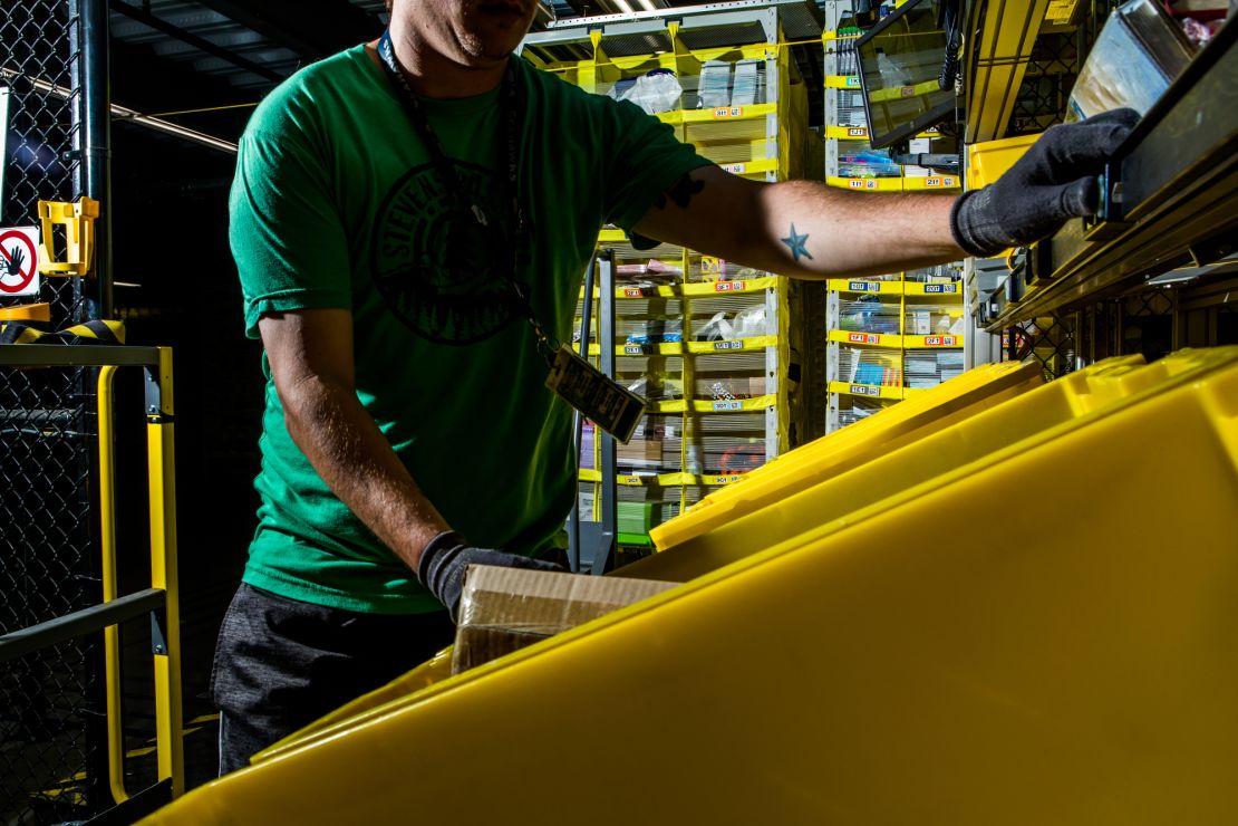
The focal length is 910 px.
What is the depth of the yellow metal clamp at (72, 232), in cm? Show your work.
Endpoints: (81, 197), (80, 277)
True size: about 25.3 cm
Size in pixels = sqrt((81 - 80)^2 + (277 - 197)^2) = 80 px
Distance from the camera = focal length * true size / size in pixels = 910 * 25.3 / 80 = 287.8 cm
